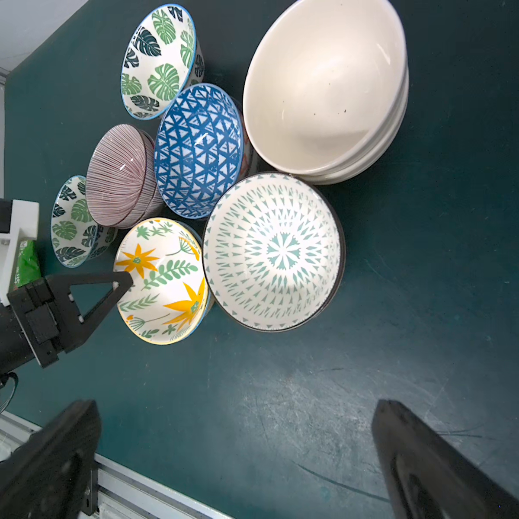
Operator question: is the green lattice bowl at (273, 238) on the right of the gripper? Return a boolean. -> True
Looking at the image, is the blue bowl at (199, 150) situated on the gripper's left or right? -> left
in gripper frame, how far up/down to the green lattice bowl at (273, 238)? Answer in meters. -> down: 0.024
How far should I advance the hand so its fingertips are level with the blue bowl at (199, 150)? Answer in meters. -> 0.283
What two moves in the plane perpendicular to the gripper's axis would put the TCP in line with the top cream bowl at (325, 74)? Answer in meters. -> right: 0.082; up: 0.105
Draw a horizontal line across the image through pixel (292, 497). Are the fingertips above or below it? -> Above
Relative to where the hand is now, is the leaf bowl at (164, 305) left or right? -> left
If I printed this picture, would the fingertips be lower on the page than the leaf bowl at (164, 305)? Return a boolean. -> True
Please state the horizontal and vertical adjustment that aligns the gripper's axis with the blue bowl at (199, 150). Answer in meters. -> left: 0.033; up: 0.039
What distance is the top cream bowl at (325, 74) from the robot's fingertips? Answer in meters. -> 0.259
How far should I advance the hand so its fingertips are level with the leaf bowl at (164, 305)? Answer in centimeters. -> 21.1
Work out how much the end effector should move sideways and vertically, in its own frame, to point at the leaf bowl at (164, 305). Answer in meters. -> left: 0.072; down: 0.109
